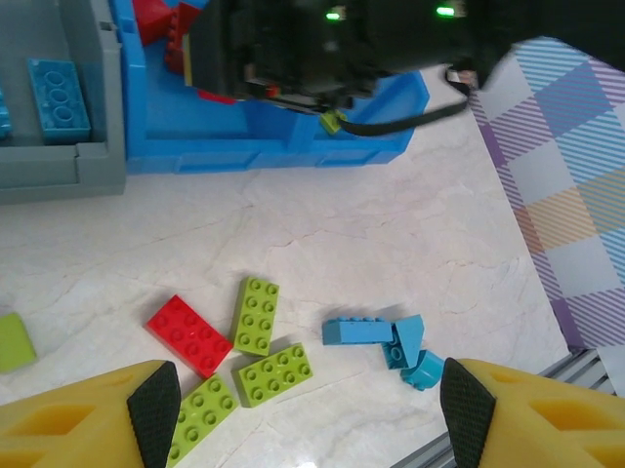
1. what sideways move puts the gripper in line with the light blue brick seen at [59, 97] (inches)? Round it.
8 in to the left
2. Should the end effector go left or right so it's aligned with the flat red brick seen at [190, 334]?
left
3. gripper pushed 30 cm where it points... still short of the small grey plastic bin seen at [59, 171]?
no
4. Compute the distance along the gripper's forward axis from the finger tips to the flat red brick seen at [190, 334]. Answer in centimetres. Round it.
approx. 17 cm
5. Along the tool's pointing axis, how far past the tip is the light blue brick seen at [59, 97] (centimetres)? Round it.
approx. 25 cm
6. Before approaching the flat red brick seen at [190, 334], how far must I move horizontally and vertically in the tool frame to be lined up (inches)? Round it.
4 in to the left, 5 in down
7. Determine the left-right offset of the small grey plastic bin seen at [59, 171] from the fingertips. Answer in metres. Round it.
0.17 m to the left
